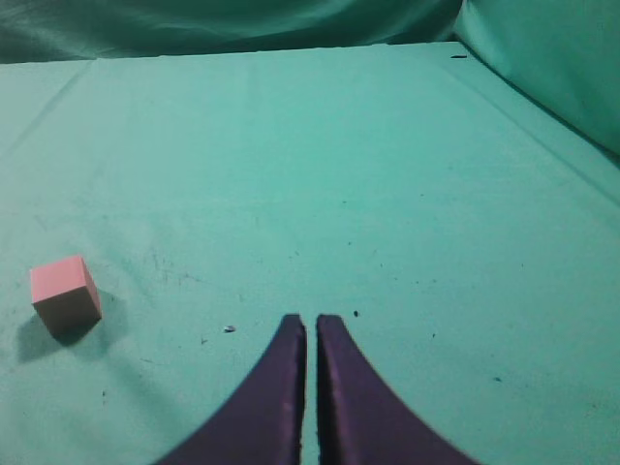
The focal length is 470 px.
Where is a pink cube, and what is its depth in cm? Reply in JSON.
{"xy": [65, 297], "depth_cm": 28.1}
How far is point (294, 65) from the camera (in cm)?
61.7
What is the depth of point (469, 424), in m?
0.23
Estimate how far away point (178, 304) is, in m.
0.30
